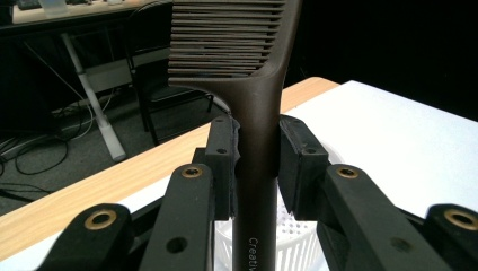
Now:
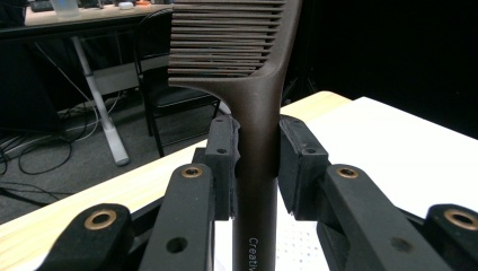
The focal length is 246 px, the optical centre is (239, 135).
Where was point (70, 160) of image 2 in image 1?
[67, 159]
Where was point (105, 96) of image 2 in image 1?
[98, 94]
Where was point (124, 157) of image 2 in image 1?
[121, 153]
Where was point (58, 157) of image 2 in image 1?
[54, 156]
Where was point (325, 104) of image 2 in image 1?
[314, 89]
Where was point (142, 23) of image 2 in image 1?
[132, 17]
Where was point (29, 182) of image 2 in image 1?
[27, 182]
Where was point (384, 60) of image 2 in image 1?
[374, 46]
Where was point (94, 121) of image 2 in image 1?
[88, 119]
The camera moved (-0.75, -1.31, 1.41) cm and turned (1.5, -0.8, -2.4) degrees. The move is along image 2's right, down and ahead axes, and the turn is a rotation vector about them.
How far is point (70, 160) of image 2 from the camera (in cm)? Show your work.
In image 1: (67, 159)
Lens distortion: small
With the camera's turn undone = (67, 159) rotated by (-1.5, 0.8, 2.4) degrees = (71, 158)
Parallax in y = 158 - 160 = -2 px, too small to triangulate
Estimated depth ~ 137.2 cm
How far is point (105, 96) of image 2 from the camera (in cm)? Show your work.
In image 1: (98, 94)
Lens distortion: small
With the camera's turn undone = (98, 94) rotated by (-1.5, 0.8, 2.4) degrees = (105, 95)
Parallax in y = 95 - 96 = -1 px, too small to triangulate
Estimated depth ~ 174.5 cm
